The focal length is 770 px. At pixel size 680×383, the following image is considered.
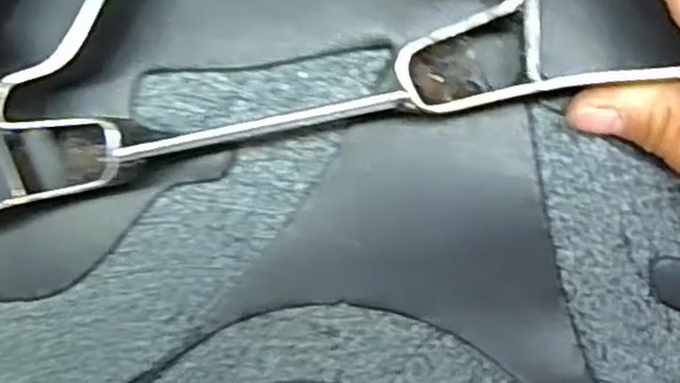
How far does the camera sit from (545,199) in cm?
25.8

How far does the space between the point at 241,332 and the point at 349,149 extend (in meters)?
0.073

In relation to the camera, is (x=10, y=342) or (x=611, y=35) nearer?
(x=611, y=35)

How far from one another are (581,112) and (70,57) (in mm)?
161

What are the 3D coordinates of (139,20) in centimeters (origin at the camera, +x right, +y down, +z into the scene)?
(-7.1, -6.0, 26.6)

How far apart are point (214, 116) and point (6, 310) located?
104 millimetres

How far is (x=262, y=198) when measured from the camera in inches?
10.56

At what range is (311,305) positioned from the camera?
0.267 m

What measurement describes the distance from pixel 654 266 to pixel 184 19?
176mm

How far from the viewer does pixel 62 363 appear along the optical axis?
0.915 feet

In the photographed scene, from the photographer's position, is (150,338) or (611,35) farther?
(150,338)

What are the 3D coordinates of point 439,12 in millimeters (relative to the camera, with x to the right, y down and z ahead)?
(33, -60, 256)

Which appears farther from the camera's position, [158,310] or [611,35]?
[158,310]

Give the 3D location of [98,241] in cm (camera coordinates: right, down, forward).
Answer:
(-8.7, 1.8, 27.5)

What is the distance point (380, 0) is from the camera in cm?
25.6

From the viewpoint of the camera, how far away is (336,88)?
0.265 metres

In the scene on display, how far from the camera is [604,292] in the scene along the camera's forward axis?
259 mm

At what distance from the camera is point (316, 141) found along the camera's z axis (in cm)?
26.5

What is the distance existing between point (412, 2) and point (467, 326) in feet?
0.356

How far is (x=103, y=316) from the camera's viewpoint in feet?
0.906

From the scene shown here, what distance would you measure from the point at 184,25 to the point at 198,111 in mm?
31
